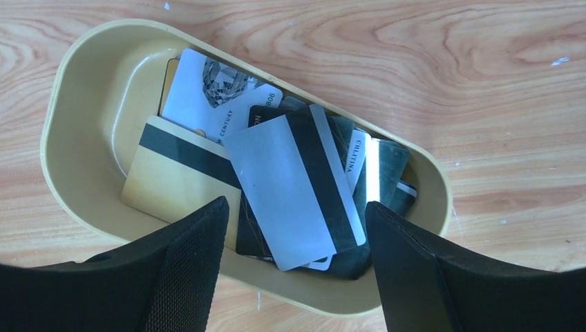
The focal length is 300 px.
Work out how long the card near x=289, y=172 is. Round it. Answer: 0.08 m
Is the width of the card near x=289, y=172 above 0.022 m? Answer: yep
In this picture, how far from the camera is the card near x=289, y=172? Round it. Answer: 0.16 m
